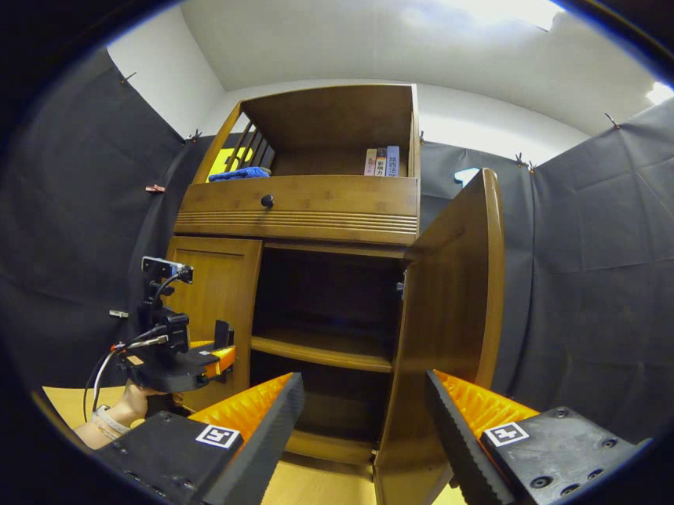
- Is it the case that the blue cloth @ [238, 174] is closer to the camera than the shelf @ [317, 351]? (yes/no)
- no
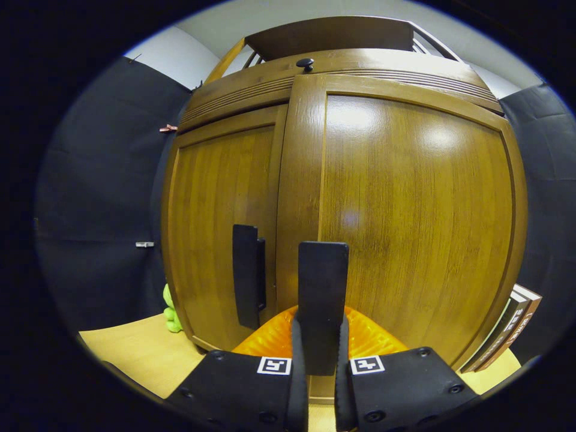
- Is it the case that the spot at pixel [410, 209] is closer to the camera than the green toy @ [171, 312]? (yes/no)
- yes
